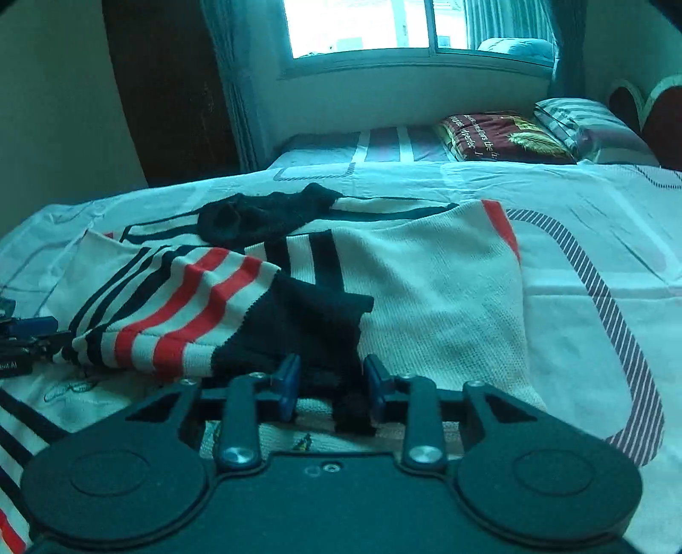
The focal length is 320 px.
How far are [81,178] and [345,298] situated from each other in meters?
2.255

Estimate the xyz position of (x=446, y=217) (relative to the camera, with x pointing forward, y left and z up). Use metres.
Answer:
(0.237, -0.087, 0.060)

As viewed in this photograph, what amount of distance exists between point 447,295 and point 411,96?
1.733m

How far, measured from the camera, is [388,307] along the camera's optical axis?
0.618ft

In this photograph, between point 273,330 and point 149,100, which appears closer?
point 273,330

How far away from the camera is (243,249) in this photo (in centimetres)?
26.7

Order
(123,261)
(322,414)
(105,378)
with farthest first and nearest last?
(123,261) → (105,378) → (322,414)

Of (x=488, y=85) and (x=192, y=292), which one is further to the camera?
(x=488, y=85)

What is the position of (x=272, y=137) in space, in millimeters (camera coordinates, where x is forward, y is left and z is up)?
(1715, 382, 926)

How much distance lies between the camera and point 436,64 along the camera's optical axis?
1346mm

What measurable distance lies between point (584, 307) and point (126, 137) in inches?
103.13

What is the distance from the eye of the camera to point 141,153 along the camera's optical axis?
188.1cm

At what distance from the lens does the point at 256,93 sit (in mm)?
1530

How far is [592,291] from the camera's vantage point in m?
0.182

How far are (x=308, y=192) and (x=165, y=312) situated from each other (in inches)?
7.64

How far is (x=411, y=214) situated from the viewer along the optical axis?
0.900 feet

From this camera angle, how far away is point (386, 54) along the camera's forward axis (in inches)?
54.36

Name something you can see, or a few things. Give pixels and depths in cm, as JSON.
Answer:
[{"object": "dark wardrobe", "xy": [171, 85], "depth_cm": 153.7}, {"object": "striped sleeve", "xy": [179, 311], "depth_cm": 20.7}]
